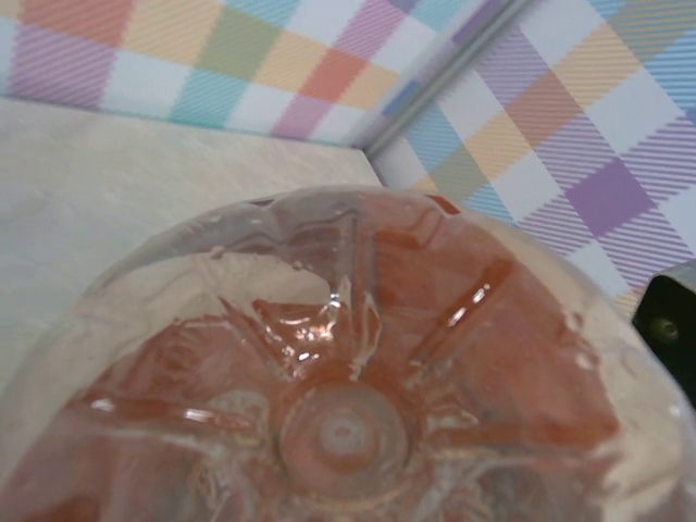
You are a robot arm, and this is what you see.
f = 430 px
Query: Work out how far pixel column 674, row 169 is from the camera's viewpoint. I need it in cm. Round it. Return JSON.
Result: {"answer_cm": 58}
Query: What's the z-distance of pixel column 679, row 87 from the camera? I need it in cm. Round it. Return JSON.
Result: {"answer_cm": 56}
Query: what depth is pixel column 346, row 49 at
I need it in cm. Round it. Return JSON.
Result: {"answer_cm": 62}
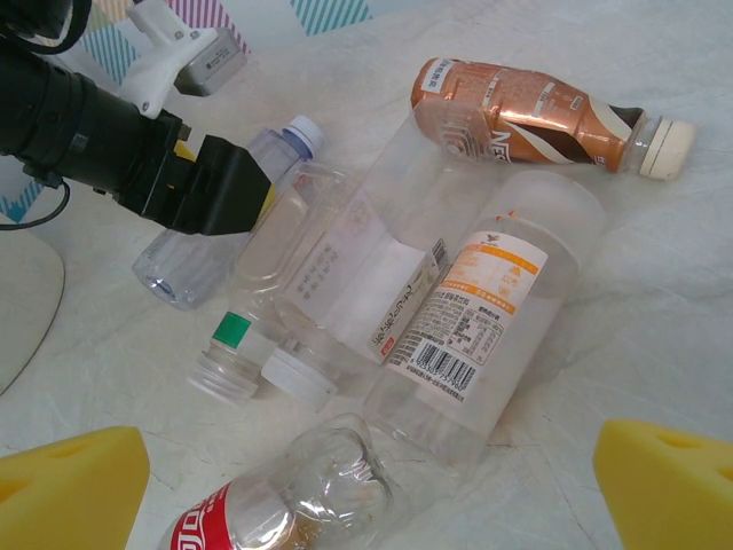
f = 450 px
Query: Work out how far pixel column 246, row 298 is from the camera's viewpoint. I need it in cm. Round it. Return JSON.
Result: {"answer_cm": 28}
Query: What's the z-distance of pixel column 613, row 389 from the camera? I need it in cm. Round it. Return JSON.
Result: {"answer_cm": 22}
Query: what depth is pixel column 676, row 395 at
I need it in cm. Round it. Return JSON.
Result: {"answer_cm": 21}
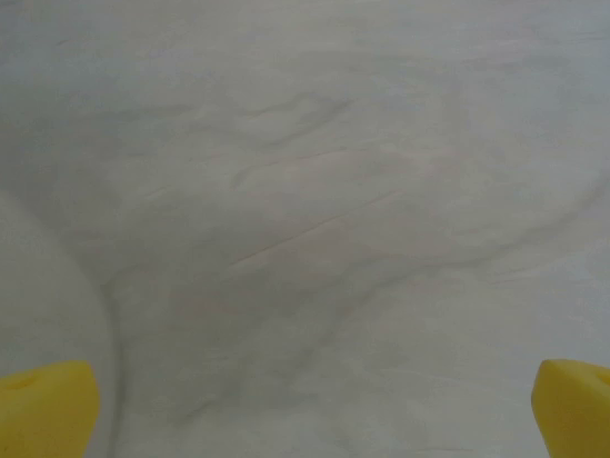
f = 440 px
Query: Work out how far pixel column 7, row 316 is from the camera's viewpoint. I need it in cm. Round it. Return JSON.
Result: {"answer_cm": 22}
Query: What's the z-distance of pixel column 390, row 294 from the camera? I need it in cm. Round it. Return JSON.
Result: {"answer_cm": 22}
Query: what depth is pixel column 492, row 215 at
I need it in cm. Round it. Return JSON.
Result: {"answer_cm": 23}
